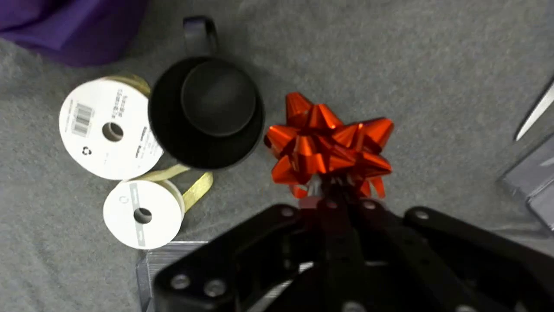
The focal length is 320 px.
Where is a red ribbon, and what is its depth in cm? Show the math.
Location: (331, 143)
Edge pixels: (265, 136), (391, 172)
Size in pixels = √((391 − 265)² + (172 − 136)²) = 131 px
True size ≈ 6.4 cm
Distance = focal length × true size ÷ size in pixels = 320 × 6.4 ÷ 131 = 15.6 cm
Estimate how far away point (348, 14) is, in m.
0.304
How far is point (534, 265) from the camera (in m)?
0.094
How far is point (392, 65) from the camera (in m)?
0.321
